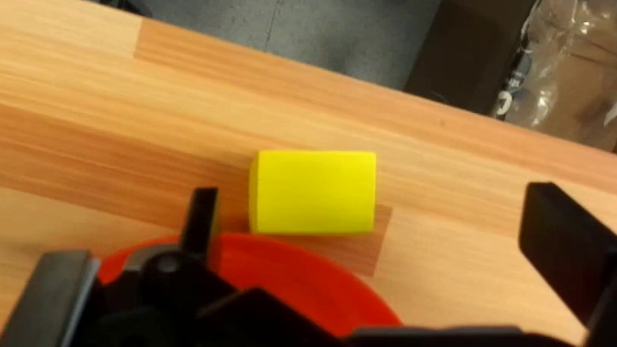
1. How much further from the lens than the yellow block at (316, 193) is the red plate at (291, 281), in mm? A rough figure will do.
Something like 35 mm.
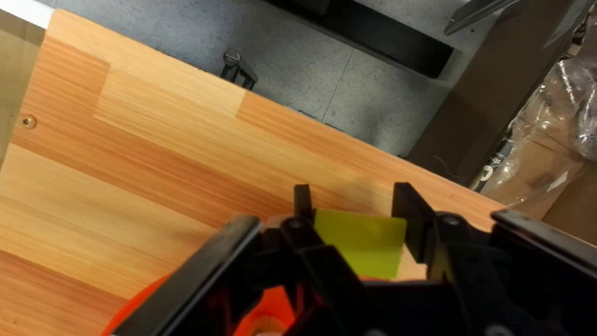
2. How much further from the lens than the block at (361, 242) is the point at (458, 46), in mm? A rough figure will do.
Something like 570 mm.
